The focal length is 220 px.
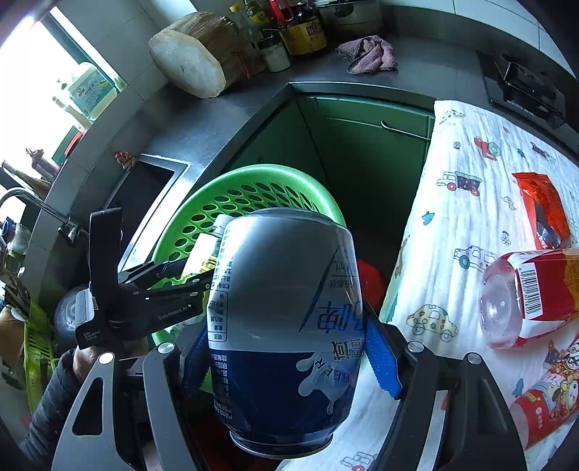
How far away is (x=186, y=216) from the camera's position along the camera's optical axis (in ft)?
0.985

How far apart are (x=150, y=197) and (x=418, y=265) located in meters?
0.773

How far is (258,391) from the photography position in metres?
0.070

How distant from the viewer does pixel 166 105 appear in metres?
0.613

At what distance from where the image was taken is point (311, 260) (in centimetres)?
8.9

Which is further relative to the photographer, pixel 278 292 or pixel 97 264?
pixel 97 264

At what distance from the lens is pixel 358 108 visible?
396mm

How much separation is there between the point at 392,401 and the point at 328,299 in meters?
0.131

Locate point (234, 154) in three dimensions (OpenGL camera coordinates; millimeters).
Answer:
(-107, 182, -405)

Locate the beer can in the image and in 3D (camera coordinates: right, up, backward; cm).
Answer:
(286, 326), at (-0.1, -3.0, -8.0)

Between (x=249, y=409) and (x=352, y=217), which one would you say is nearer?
(x=249, y=409)

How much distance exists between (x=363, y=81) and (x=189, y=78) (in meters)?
0.516

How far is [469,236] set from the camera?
0.158 m

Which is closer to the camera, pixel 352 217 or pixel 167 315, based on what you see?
pixel 167 315

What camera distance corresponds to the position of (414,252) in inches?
7.22

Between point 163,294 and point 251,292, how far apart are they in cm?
12.1

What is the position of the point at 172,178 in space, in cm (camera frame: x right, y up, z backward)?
(-24.0, 14.1, -40.1)

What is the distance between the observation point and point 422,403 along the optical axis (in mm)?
43
